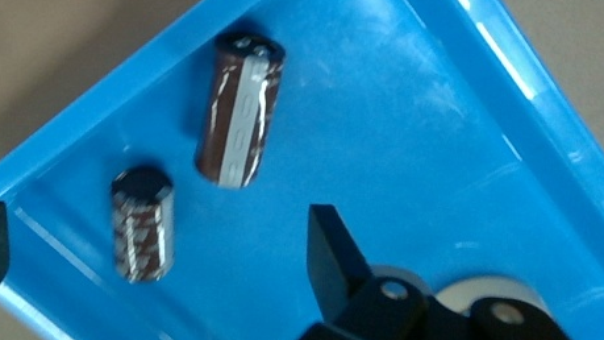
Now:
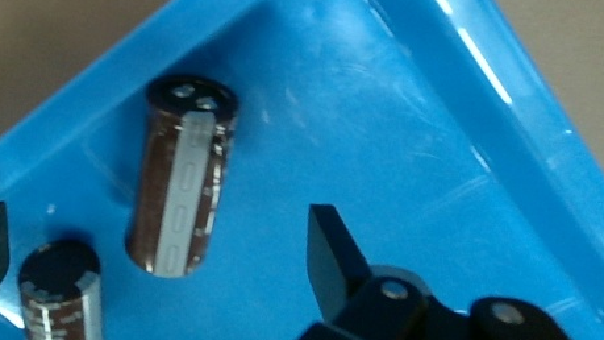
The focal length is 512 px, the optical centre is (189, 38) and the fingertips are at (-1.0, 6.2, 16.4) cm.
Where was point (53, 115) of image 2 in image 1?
[137, 66]
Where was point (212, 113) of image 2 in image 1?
[266, 57]
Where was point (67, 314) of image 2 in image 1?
[151, 216]
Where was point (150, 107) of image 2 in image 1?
[218, 52]
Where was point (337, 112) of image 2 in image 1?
[362, 62]
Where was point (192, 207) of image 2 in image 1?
[249, 131]
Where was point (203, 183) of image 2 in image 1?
[258, 112]
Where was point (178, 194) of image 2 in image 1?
[239, 120]
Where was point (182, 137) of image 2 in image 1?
[243, 75]
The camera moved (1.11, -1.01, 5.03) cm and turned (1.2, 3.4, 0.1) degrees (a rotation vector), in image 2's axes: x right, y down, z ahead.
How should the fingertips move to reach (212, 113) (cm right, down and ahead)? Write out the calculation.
Match in image 1: (266, 57)
Lens distortion: small
Without the rotation = (266, 57) rotated by (-1.2, -3.4, -0.1) degrees = (235, 67)
Disparity in y = 67 - 113 = -46 px
Pixels from centre = 67 - 38 = 29 px
Depth = (focal length * move down - pixels from centre * move ahead) / disparity = (512 * (-1.01) - 29 * 5.03) / (-46) = (-517.12 - 145.87) / (-46) = -662.99 / (-46) = 14.4 cm
Right of the camera = (x - centre x) * depth / focal length = (212 - 189) * 14.4 / 512 = 0.6 cm
Down from the camera = (y - centre y) * depth / focal length = (113 - 38) * 14.4 / 512 = 2.1 cm
From the fingertips = (right, down, depth) - fingertips = (0.6, 2.1, 14.4) - (-1.0, 6.2, 16.4) = (1.6, -4.1, -2.0) cm
Between the fingers? no
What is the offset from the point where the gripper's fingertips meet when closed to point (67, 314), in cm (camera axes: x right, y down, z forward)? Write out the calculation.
Match in image 1: (151, 216)
Lens distortion: small
Without the rotation = (151, 216) rotated by (-1.2, -3.4, -0.1) degrees = (120, 229)
Disparity in y = 229 - 314 = -85 px
Pixels from centre = 229 - 38 = 191 px
Depth = (focal length * move down - pixels from centre * move ahead) / disparity = (512 * (-1.01) - 191 * 5.03) / (-85) = (-517.12 - 960.73) / (-85) = -1477.85 / (-85) = 17.4 cm
Right of the camera = (x - centre x) * depth / focal length = (67 - 189) * 17.4 / 512 = -4.1 cm
Down from the camera = (y - centre y) * depth / focal length = (314 - 38) * 17.4 / 512 = 9.4 cm
From the fingertips = (right, down, depth) - fingertips = (-4.1, 9.4, 17.4) - (-1.0, 6.2, 16.4) = (-3.1, 3.2, 1.0) cm
Between the fingers? no
